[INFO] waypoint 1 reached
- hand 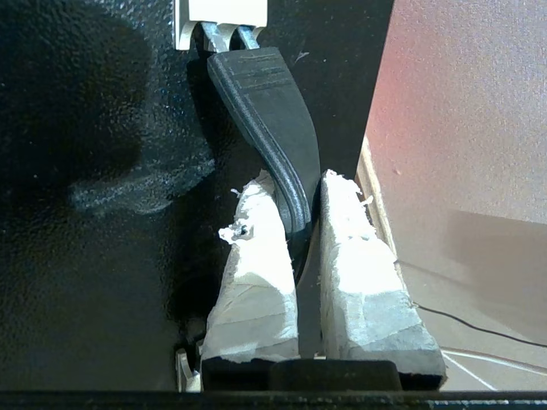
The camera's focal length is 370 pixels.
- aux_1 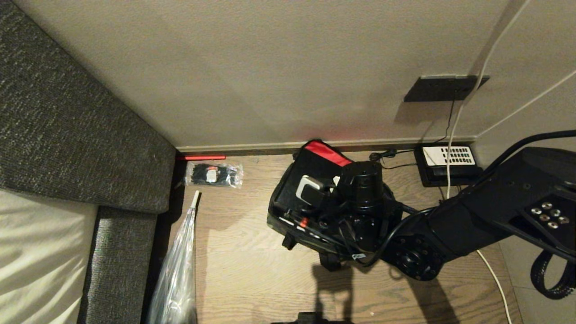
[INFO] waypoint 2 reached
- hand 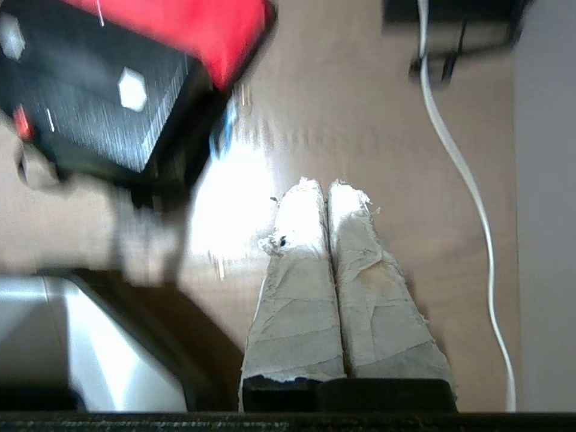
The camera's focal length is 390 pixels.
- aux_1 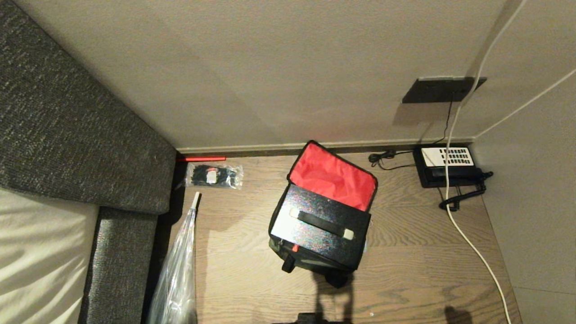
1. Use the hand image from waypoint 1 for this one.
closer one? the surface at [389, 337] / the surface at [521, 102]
surface at [389, 337]
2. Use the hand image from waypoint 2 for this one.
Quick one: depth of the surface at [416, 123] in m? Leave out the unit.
0.64
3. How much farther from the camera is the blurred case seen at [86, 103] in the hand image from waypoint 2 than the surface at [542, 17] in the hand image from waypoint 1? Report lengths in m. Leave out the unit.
0.25
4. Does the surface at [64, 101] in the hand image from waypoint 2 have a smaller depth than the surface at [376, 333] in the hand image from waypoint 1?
No.
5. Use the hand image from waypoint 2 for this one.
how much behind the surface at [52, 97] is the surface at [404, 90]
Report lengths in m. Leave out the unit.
0.15
